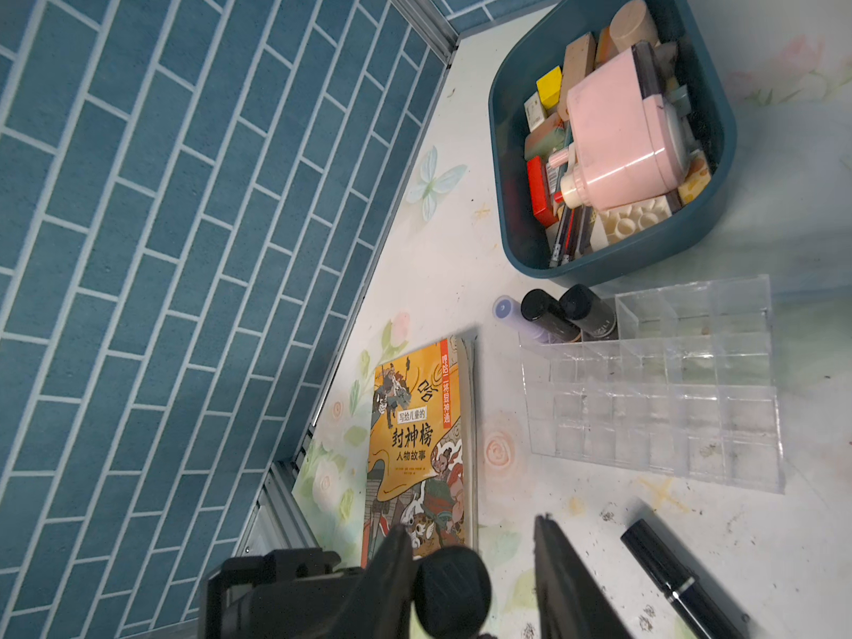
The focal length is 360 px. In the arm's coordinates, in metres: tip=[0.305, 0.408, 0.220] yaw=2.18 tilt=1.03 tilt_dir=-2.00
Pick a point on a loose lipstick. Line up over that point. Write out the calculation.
Loose lipstick: at (678, 574)
Spot straight below the gripper: (663, 505)
Error right in the picture ≈ 0.005 m
Error up in the picture ≈ -0.035 m
Picture right, in the arm's axes = (cos(yaw), sin(yaw)) = (cos(2.18), sin(2.18)) = (-0.572, 0.820)
Picture up, in the arm's axes = (-sin(yaw), cos(yaw)) = (-0.820, -0.572)
Move = error right × picture right + error up × picture up = 0.005 × (-0.572, 0.820) + (-0.035) × (-0.820, -0.572) = (0.026, 0.024) m
Goal = tip + move = (0.305, 0.408) + (0.026, 0.024) = (0.331, 0.432) m
Distance to move = √(0.026² + 0.024²) = 0.035 m
Lined up already (within 0.02 m)? 0.035 ≥ 0.02, so no
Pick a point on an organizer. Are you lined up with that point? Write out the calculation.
Organizer: at (662, 409)
Spot straight below the gripper: (663, 505)
Error right in the picture ≈ 0.010 m
Error up in the picture ≈ 0.058 m
Picture right, in the arm's axes = (cos(yaw), sin(yaw)) = (cos(2.18), sin(2.18)) = (-0.572, 0.820)
Picture up, in the arm's axes = (-sin(yaw), cos(yaw)) = (-0.820, -0.572)
Move = error right × picture right + error up × picture up = 0.010 × (-0.572, 0.820) + 0.058 × (-0.820, -0.572) = (-0.053, -0.025) m
Goal = tip + move = (0.305, 0.408) + (-0.053, -0.025) = (0.252, 0.383) m
Distance to move = √((-0.053)² + (-0.025)²) = 0.059 m
Lined up (within 0.02 m)? 0.059 ≥ 0.02, so no
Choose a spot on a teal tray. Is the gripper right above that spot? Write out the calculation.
Teal tray: at (723, 165)
Spot straight below the gripper: (663, 505)
Error right in the picture ≈ 0.077 m
Error up in the picture ≈ 0.171 m
Picture right, in the arm's axes = (cos(yaw), sin(yaw)) = (cos(2.18), sin(2.18)) = (-0.572, 0.820)
Picture up, in the arm's axes = (-sin(yaw), cos(yaw)) = (-0.820, -0.572)
Move = error right × picture right + error up × picture up = 0.077 × (-0.572, 0.820) + 0.171 × (-0.820, -0.572) = (-0.184, -0.035) m
Goal = tip + move = (0.305, 0.408) + (-0.184, -0.035) = (0.121, 0.373) m
Distance to move = √((-0.184)² + (-0.035)²) = 0.187 m
Lined up (within 0.02 m)? 0.187 ≥ 0.02, so no
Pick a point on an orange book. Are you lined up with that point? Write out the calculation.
Orange book: at (418, 443)
Spot straight below the gripper: (663, 505)
Error right in the picture ≈ -0.224 m
Error up in the picture ≈ 0.046 m
Picture right, in the arm's axes = (cos(yaw), sin(yaw)) = (cos(2.18), sin(2.18)) = (-0.572, 0.820)
Picture up, in the arm's axes = (-sin(yaw), cos(yaw)) = (-0.820, -0.572)
Move = error right × picture right + error up × picture up = -0.224 × (-0.572, 0.820) + 0.046 × (-0.820, -0.572) = (0.090, -0.210) m
Goal = tip + move = (0.305, 0.408) + (0.090, -0.210) = (0.395, 0.198) m
Distance to move = √(0.090² + (-0.210)²) = 0.228 m
Lined up (within 0.02 m)? 0.228 ≥ 0.02, so no
